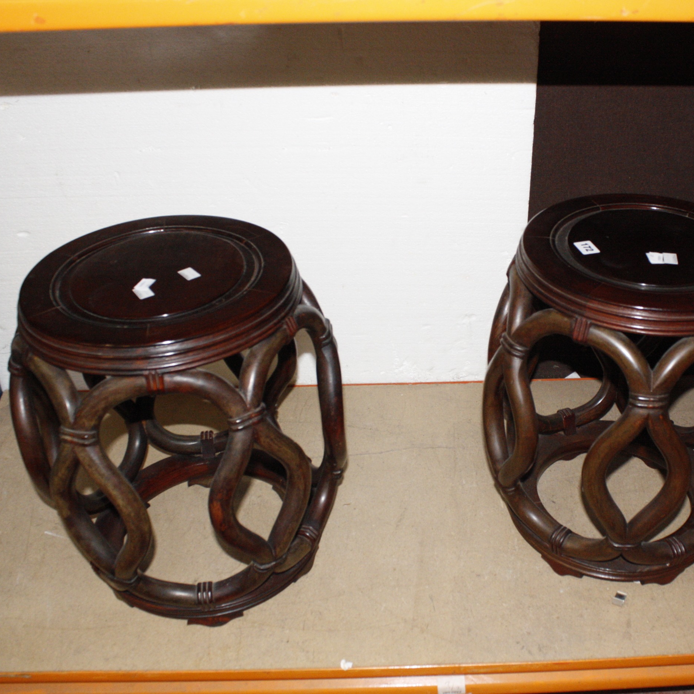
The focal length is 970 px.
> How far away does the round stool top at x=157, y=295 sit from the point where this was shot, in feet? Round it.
around 4 feet
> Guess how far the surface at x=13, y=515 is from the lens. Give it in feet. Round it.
around 5 feet
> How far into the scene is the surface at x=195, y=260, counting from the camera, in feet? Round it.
around 4 feet
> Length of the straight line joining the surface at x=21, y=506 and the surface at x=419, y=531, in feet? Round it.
around 2 feet
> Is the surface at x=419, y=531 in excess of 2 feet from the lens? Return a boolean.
true
